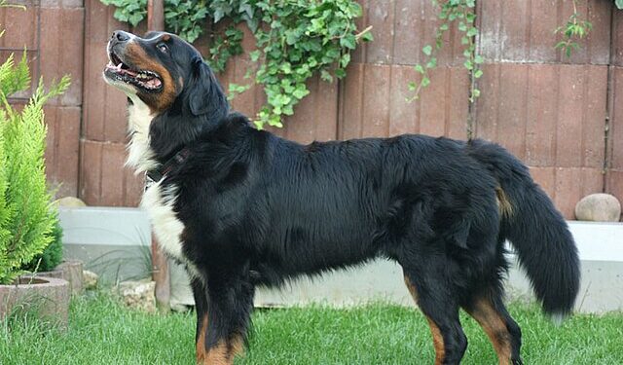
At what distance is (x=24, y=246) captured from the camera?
555 centimetres

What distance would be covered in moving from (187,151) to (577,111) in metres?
3.23

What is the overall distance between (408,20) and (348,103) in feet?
2.44

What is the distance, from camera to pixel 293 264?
16.7 ft

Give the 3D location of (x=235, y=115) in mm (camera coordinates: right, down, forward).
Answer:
(-414, -364, 5172)

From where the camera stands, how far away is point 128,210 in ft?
22.6

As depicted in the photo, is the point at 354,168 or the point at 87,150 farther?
the point at 87,150

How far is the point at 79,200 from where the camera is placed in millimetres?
7008

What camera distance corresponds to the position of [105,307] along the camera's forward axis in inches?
245

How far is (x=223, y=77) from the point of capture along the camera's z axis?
7059 mm

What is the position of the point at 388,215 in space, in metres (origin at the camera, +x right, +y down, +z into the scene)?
(0.40, 0.17, 4.95)

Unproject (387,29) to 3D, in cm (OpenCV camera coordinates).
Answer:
(56, -111, 694)

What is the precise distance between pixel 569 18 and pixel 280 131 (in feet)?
7.35

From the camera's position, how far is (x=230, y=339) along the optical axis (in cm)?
486

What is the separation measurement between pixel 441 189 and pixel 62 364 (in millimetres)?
2143

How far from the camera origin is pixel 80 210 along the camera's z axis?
22.3 ft

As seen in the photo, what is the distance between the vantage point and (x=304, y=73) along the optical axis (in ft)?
22.4

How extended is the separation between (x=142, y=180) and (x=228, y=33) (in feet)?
4.07

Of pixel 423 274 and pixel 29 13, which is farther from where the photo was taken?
pixel 29 13

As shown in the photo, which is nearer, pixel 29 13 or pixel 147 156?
pixel 147 156

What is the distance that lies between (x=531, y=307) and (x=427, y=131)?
1465mm
